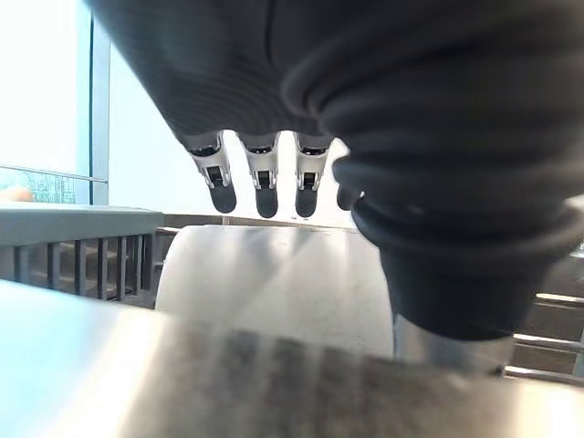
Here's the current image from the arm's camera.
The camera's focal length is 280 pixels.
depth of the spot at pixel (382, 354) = 79 mm
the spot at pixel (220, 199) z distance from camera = 169 mm
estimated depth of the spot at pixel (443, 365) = 66 mm
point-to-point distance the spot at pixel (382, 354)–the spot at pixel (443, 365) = 17 mm
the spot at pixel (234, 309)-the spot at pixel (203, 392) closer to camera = the spot at pixel (203, 392)
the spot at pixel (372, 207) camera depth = 64 mm
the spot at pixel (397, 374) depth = 52 mm
